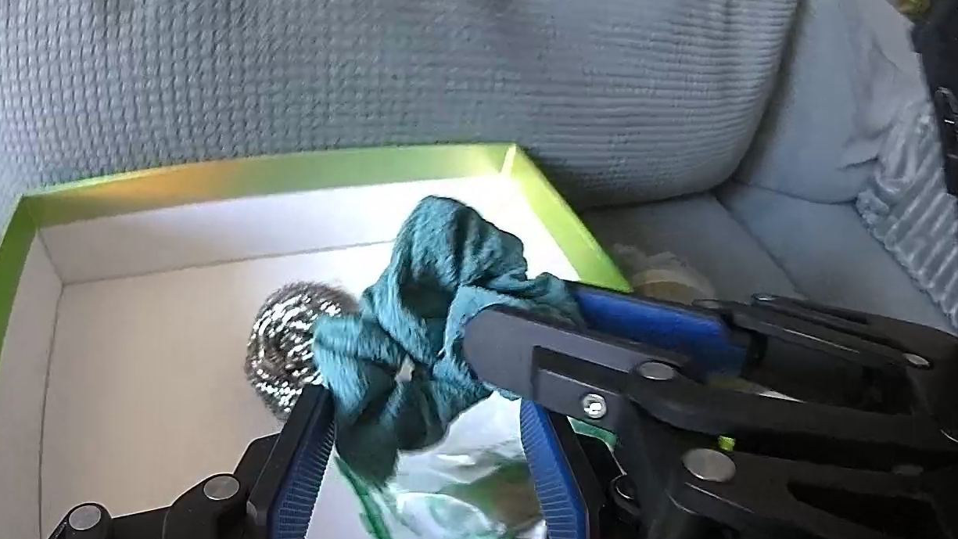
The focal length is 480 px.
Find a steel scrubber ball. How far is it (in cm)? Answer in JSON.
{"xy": [286, 340], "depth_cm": 18.4}
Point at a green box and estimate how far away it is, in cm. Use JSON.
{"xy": [247, 176], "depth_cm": 22.3}
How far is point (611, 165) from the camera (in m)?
0.304
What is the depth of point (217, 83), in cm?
18.8
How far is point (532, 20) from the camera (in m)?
0.229
